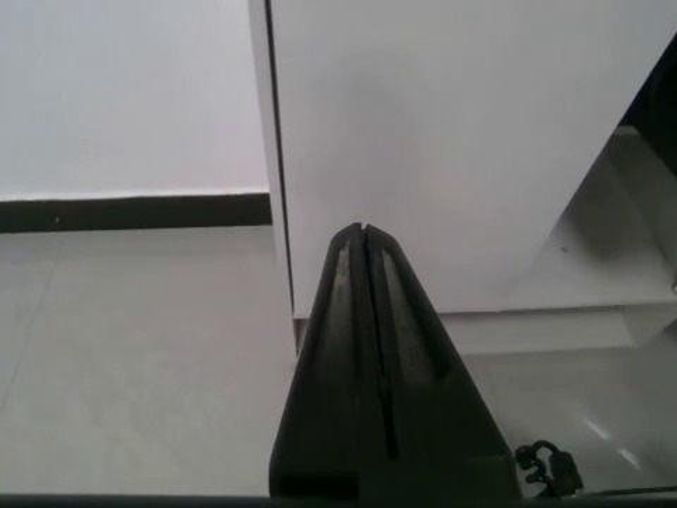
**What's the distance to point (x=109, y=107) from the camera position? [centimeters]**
50.0 cm from the camera.

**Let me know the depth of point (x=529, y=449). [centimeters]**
The depth is 48.6 cm.

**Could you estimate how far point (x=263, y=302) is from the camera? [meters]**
Close to 0.580 m.

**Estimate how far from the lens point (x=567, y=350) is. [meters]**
0.568 m, roughly.

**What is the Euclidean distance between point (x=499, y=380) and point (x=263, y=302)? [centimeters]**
Just about 30.2 cm.

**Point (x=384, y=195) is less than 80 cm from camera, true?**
Yes.

